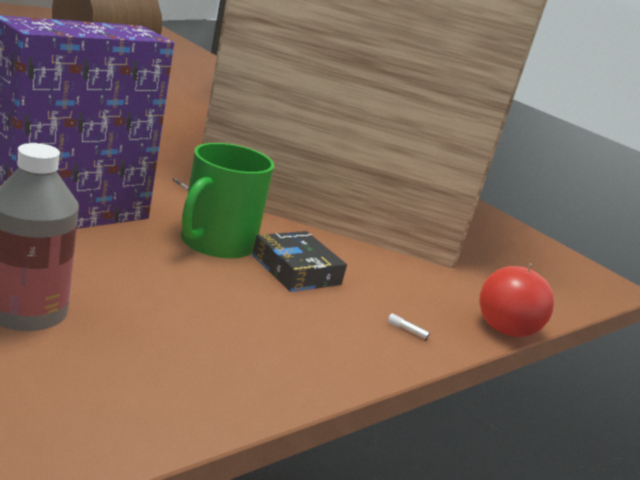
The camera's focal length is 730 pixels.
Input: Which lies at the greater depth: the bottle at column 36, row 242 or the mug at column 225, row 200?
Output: the mug
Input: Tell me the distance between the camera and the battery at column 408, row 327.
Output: 74.0 cm
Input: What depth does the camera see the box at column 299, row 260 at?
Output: 77.6 cm
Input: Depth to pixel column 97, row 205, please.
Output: 78.7 cm
